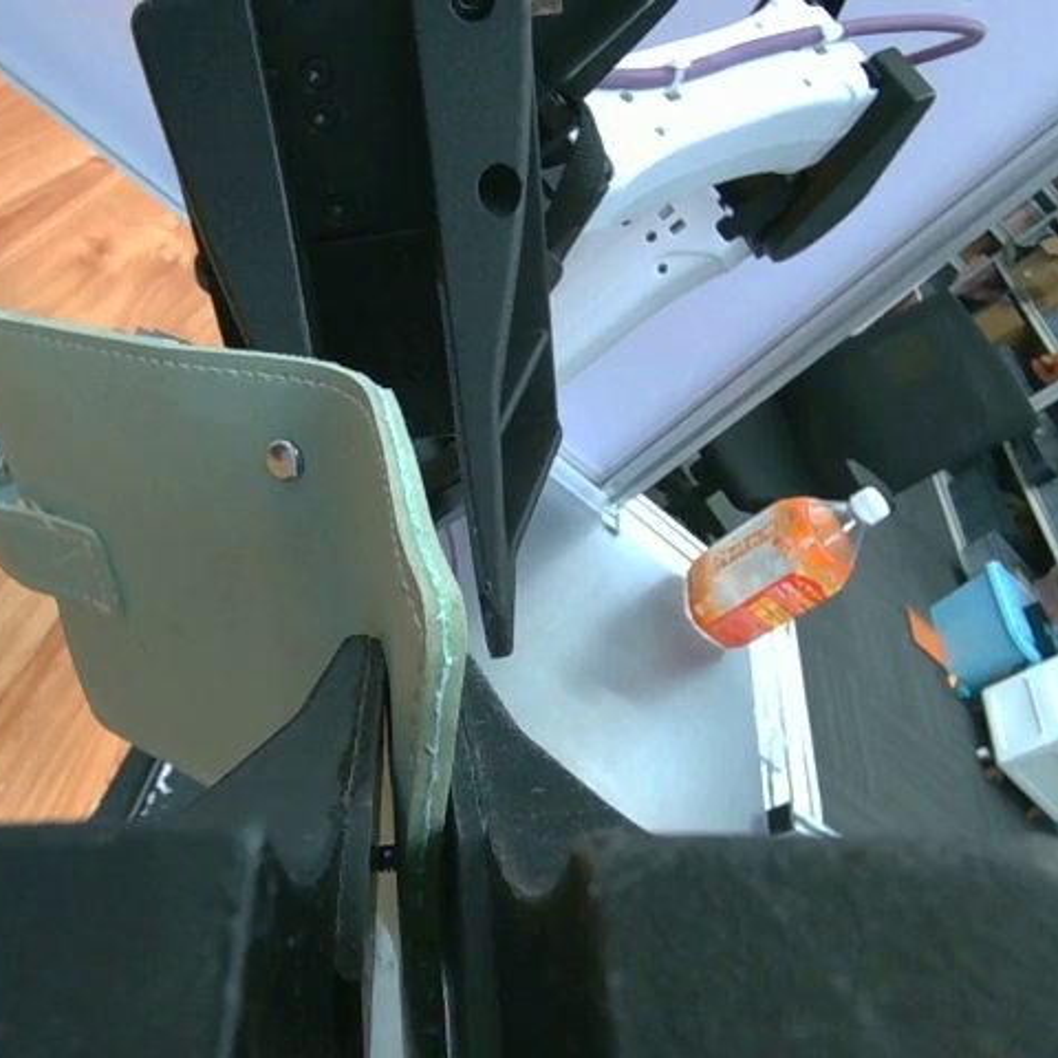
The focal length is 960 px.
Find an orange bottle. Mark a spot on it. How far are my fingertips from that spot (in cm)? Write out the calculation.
Where the fingertips would meet: at (420, 657), depth ≈ 14.9 cm
Orange bottle: at (781, 563), depth ≈ 86.1 cm
Ahead = object depth − fingertip depth = 86.1 − 14.9 = 71.2 cm
Right of the fingertips ≈ 32.4 cm
Down from the fingertips ≈ 0.4 cm
Total distance = √(ahead² + right² + down²) = √(71.2² + 32.4² + 0.4²) = 78.2 cm
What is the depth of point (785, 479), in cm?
241.2
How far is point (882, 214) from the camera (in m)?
0.75
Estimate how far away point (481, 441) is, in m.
0.16
